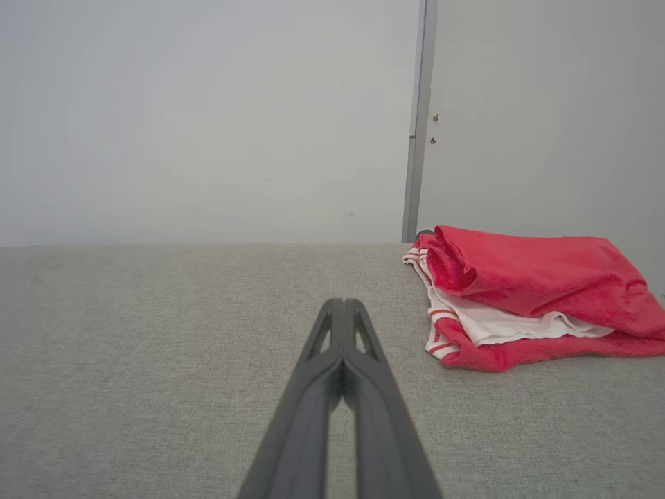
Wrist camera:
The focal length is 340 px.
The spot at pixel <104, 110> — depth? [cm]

Maybe 59.7cm.

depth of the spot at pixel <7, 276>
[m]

Depth: 0.382m.

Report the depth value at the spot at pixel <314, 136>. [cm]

Depth: 59.6cm.

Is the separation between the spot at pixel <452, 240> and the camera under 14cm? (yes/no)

no

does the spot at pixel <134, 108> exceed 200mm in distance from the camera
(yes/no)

yes

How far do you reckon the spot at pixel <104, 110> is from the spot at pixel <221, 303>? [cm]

approx 49.6cm

